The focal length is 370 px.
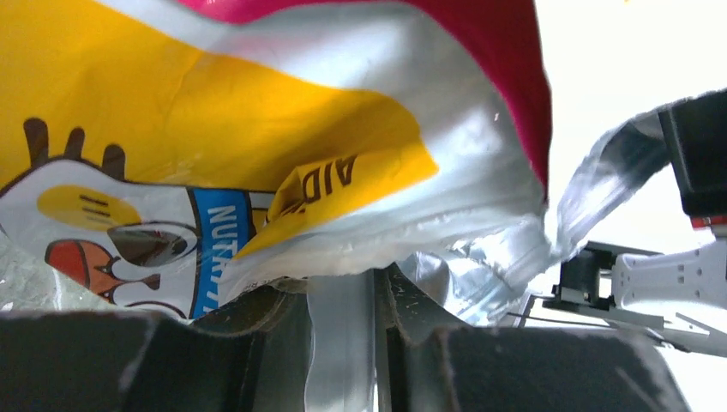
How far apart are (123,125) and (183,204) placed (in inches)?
1.12

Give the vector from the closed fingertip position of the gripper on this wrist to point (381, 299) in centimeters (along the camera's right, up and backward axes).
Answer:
(1.1, -0.6, 5.4)

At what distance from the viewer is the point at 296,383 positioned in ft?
0.309

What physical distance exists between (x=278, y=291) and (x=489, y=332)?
0.227ft

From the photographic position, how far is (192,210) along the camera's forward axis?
11.8 cm

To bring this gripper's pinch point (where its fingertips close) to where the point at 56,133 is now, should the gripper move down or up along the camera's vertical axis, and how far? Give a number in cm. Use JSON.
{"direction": "up", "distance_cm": 3.7}

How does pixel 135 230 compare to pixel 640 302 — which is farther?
pixel 640 302

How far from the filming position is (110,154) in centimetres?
10.2

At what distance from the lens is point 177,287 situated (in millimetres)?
136

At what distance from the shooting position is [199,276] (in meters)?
0.136

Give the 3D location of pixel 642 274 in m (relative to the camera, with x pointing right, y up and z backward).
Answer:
(0.294, -0.069, -0.384)

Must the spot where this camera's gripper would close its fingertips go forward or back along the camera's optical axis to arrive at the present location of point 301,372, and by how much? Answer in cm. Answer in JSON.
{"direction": "back", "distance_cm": 4.7}

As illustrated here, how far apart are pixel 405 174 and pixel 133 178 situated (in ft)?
0.261

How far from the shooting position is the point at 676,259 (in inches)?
13.26

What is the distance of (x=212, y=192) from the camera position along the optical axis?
117mm

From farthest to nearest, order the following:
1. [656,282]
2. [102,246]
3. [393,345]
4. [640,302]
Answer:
[640,302] > [656,282] > [102,246] > [393,345]

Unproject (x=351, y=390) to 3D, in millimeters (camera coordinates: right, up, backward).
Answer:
(-4, -63, -127)

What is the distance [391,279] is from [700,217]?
130 mm

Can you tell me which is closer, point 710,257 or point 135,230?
point 135,230

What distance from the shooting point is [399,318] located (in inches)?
3.06

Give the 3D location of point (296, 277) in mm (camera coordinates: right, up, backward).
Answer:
(-19, -19, -104)

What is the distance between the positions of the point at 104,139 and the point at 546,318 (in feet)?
2.282

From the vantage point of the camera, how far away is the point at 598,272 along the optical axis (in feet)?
1.487

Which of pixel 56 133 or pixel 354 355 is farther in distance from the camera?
pixel 354 355

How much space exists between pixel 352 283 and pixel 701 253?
0.341 m

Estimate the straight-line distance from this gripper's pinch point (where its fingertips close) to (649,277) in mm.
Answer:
377

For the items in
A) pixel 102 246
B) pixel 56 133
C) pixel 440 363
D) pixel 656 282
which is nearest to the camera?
pixel 440 363
